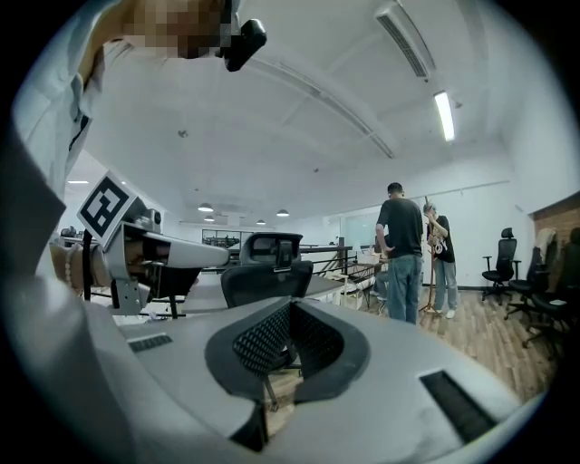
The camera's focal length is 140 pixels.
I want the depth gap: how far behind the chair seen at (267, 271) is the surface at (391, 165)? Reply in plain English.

About 2.30 m further away.

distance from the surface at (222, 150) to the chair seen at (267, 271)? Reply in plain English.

Best guess: 3.62 m.

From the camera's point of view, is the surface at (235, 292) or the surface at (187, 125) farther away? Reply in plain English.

I think the surface at (187, 125).

